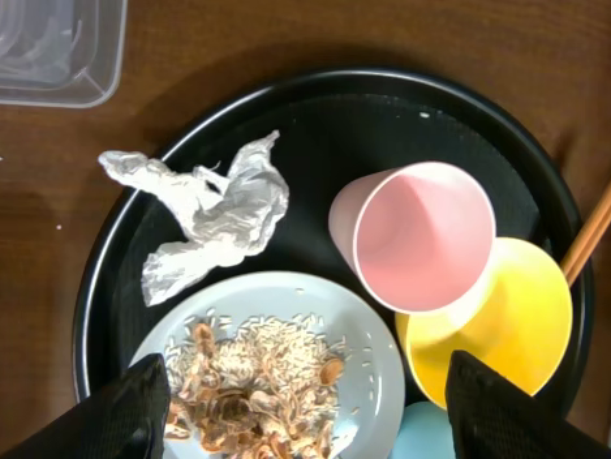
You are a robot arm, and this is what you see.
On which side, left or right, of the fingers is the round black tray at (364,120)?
right
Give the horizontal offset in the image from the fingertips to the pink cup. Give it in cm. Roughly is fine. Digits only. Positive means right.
7
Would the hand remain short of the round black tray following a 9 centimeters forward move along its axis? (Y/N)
Y
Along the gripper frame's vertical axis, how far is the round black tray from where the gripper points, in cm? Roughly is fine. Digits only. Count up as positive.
1
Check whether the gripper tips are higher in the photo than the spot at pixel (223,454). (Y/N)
Y
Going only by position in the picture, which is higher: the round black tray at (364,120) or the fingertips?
the round black tray at (364,120)
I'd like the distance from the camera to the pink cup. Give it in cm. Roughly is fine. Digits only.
27
